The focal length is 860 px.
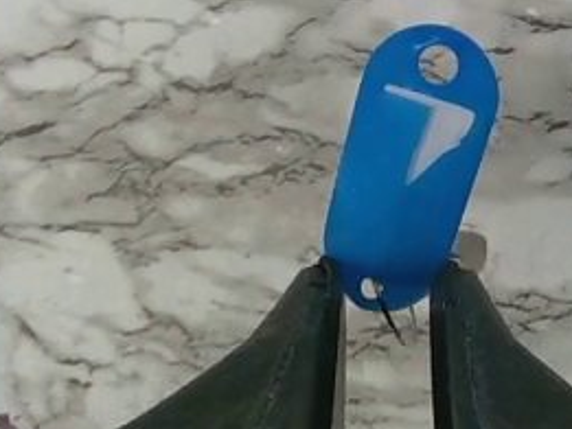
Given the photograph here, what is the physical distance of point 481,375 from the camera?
92 mm

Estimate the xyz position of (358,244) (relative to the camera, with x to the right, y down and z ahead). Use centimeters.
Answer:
(1.2, 0.5, 13.7)

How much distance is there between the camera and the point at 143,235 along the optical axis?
23.8 centimetres

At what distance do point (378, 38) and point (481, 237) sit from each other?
5.5cm

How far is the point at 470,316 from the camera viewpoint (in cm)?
11.2

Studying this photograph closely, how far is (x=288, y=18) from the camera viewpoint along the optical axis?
20.8 centimetres

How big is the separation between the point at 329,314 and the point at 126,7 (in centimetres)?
12.8

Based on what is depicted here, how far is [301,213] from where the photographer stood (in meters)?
0.222

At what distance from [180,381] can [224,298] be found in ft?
0.099

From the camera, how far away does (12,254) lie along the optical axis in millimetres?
253

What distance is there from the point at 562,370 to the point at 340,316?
11.8 centimetres

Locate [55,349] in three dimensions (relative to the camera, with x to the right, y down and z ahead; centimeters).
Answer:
(-6.4, 3.8, 25.9)

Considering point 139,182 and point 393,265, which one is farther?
point 139,182

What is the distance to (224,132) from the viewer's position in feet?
0.728

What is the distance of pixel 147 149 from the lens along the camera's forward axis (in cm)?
23.0

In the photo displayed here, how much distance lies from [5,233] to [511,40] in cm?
14.8

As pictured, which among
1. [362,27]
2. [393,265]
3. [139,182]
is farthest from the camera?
[139,182]

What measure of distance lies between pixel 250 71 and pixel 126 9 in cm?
3.5

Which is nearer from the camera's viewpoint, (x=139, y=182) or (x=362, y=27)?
(x=362, y=27)

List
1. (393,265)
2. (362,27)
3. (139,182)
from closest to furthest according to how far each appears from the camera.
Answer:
(393,265) < (362,27) < (139,182)

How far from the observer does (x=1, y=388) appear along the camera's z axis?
0.269 m

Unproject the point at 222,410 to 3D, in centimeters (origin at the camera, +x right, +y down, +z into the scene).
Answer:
(-0.6, 1.9, 8.8)

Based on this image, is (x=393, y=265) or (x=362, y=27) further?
(x=362, y=27)
